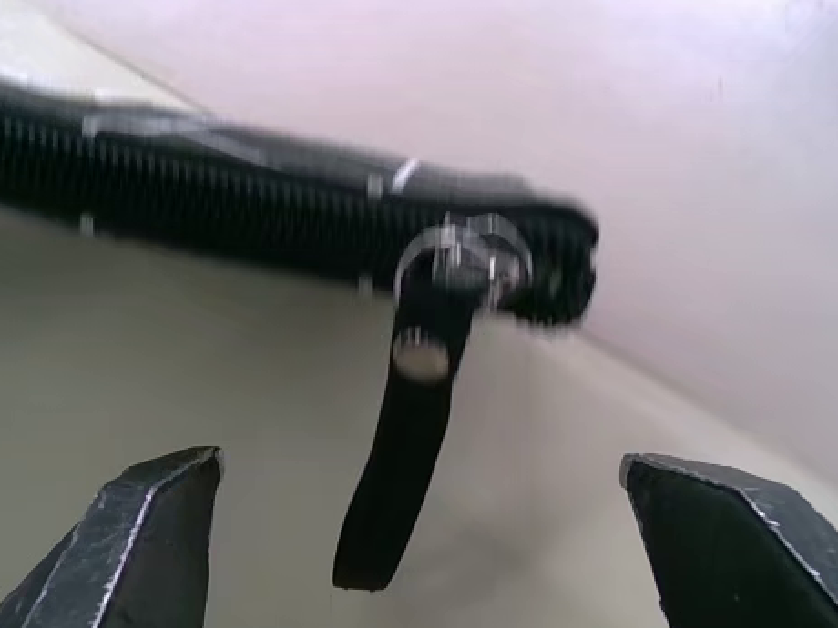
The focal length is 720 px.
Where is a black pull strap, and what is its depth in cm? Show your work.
Location: (432, 324)
Endpoints: (358, 588), (443, 289)
Apparent span = √((443 - 358)² + (588 - 289)²) = 311 px
Real span ≈ 4.5 cm
Distance from the camera = focal length × real span / apparent span = 720 × 4.5 / 311 = 10.4 cm
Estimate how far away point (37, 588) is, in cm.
6.3
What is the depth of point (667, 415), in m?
0.165
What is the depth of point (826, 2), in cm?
27.0
